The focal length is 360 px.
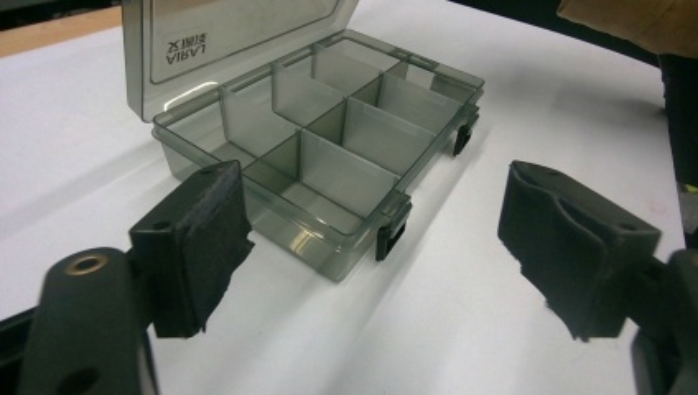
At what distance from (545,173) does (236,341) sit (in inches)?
5.35

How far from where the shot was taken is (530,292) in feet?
0.624

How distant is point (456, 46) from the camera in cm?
43.1

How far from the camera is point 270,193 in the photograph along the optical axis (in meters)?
0.160

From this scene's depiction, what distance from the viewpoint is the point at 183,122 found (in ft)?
0.672

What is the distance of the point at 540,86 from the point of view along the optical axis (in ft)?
1.258

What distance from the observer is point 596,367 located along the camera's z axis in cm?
16.4

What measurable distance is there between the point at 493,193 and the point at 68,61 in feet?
1.166

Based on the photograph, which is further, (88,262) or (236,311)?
(236,311)

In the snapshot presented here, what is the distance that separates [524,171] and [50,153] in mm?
265

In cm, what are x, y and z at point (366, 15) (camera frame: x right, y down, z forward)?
(2.5, -23.8, 46.7)

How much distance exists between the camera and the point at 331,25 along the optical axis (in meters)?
0.292

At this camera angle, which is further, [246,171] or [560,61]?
[560,61]

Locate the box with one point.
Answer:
(330,139)

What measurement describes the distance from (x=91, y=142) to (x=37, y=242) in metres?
0.082

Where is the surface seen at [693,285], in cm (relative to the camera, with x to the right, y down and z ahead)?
(5.7, 1.5, 5.8)

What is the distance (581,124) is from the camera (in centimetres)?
33.5

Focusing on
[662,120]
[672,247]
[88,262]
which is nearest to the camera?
[88,262]
